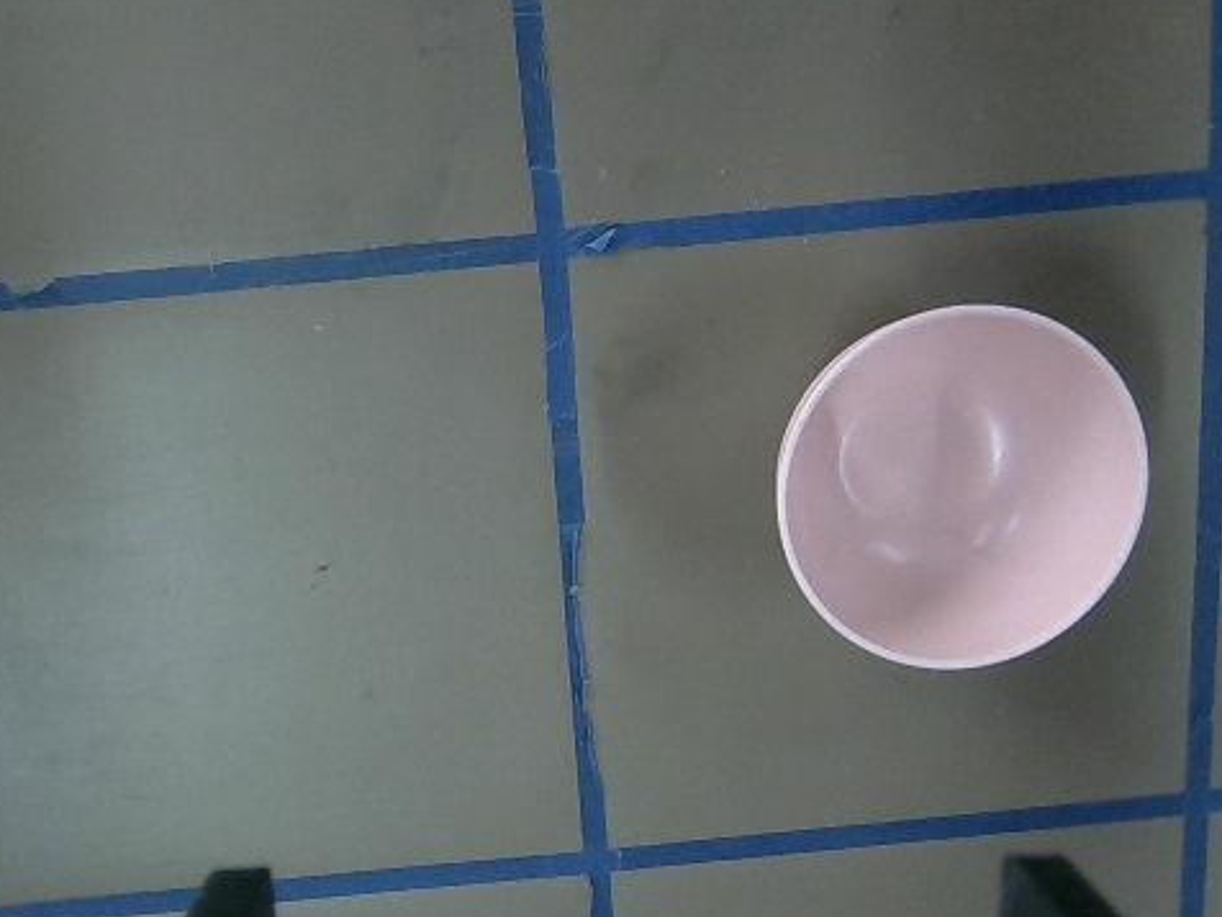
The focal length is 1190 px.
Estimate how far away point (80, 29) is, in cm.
39.0
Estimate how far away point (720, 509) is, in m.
0.431
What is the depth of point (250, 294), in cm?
41.0
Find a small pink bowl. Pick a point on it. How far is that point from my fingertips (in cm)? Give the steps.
Where the fingertips would meet: at (630, 890), depth ≈ 16.0 cm
Small pink bowl: at (961, 468), depth ≈ 42.2 cm
Forward = object depth − fingertip depth = 42.2 − 16.0 = 26.2 cm
Right of the fingertips ≈ 13.7 cm
Down from the fingertips ≈ -5.5 cm
Total distance = √(forward² + right² + down²) = √(26.2² + 13.7² + (-5.5)²) = 30.1 cm
